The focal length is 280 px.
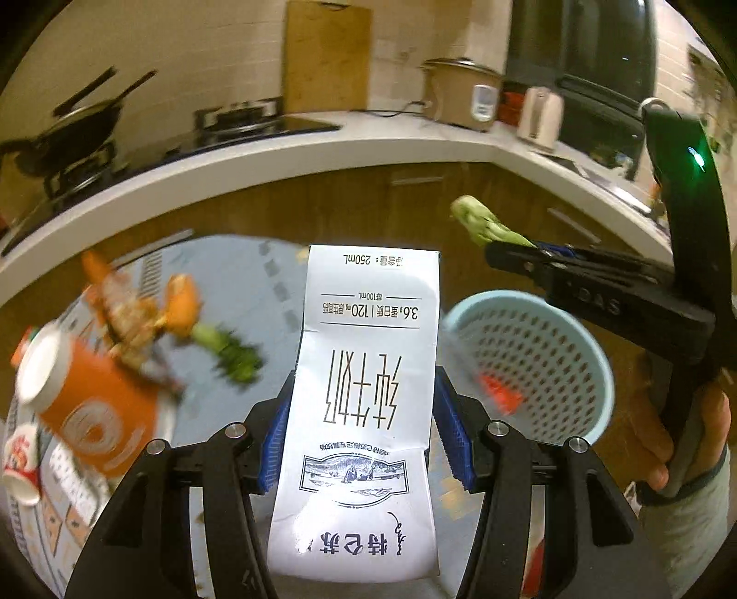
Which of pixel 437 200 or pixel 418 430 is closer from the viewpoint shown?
pixel 418 430

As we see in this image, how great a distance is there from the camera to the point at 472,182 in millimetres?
640

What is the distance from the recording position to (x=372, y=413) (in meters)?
0.096

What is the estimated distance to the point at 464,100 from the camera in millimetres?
663

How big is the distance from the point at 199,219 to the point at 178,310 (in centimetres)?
20.3

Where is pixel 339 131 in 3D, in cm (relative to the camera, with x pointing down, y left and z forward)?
(-32.1, 5.4, 45.1)

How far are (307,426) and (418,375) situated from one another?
0.044m

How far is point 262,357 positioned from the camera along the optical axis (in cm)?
22.3

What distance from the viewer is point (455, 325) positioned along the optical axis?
36.5cm

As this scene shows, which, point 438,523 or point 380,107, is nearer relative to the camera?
point 438,523

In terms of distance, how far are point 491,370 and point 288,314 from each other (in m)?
0.417

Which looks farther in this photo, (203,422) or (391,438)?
(203,422)

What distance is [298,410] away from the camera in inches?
3.73

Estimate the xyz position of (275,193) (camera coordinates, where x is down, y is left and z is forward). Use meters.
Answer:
(-0.174, 0.144, 0.399)

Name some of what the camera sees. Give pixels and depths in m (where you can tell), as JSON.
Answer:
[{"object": "light blue perforated bin", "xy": [553, 350], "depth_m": 0.406}, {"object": "orange cup", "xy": [92, 406]}, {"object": "cutting board", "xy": [327, 55]}, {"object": "patterned mat", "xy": [258, 295], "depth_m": 0.271}, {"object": "white kitchen counter", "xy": [323, 148], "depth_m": 0.380}, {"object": "white milk carton", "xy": [364, 369], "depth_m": 0.100}]

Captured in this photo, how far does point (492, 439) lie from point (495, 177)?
0.733 meters

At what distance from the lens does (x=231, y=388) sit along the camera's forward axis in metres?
0.200

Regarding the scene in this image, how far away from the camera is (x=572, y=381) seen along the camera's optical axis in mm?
364
